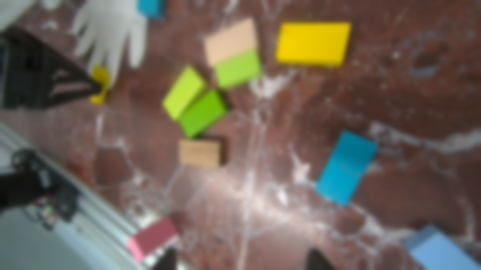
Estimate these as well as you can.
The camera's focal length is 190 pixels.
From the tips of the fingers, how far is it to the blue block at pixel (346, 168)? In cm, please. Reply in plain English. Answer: The blue block at pixel (346, 168) is 12.9 cm away.
